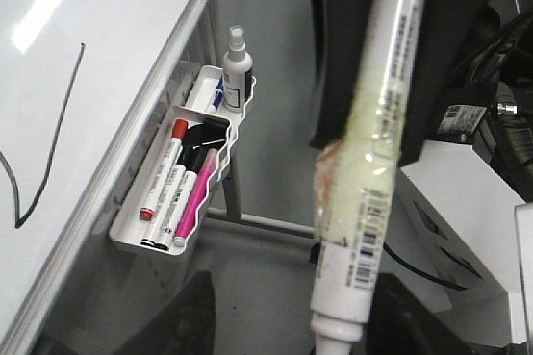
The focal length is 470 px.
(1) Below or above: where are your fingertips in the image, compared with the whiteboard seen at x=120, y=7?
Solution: Below
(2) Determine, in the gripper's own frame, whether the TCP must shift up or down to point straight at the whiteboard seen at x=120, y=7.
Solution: Up
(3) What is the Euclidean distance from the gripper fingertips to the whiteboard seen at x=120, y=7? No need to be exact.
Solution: Approx. 0.40 m
